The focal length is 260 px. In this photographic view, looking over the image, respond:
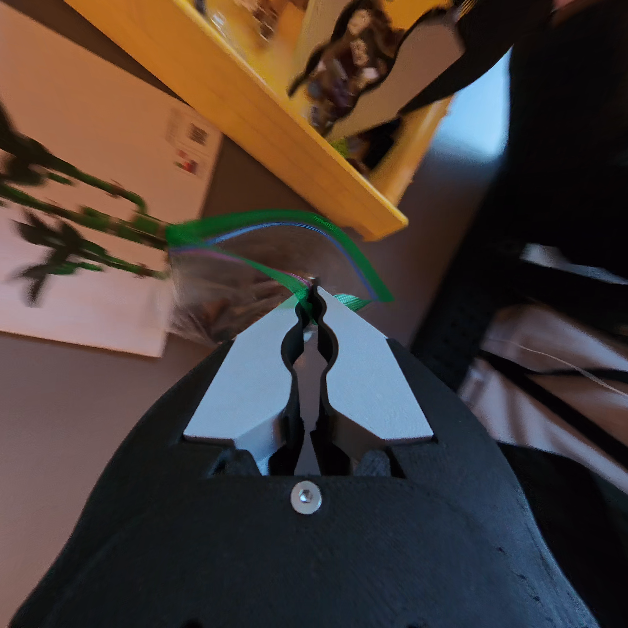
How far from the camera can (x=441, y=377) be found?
322mm

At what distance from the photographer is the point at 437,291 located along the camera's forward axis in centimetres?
32.7

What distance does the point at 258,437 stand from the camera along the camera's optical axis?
0.220ft

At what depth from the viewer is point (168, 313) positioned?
8.51 inches

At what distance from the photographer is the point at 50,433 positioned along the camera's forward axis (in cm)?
19.9

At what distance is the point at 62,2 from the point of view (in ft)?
0.551

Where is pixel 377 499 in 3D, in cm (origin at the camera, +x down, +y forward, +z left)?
(3.5, 5.0, -1.2)

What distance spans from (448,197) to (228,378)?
0.339 meters

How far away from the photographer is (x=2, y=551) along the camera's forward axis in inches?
7.82

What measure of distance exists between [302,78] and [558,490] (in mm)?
387

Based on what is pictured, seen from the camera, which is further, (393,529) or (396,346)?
(396,346)

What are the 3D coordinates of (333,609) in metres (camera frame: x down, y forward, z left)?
(0.043, 0.038, -0.003)

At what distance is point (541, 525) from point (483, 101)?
0.445m

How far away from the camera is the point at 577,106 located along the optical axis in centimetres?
22.1

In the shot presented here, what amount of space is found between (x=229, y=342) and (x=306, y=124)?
0.405 feet

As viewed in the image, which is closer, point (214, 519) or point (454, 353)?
point (214, 519)

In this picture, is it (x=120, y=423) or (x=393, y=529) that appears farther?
(x=120, y=423)
